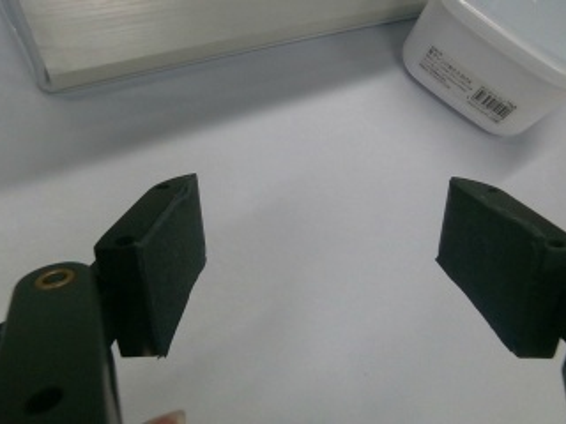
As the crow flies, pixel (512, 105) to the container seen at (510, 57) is 3.5 cm.
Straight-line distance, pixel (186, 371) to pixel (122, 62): 15.5 cm.
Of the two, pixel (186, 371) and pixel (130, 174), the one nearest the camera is pixel (186, 371).
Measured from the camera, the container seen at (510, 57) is 21.7 cm away.
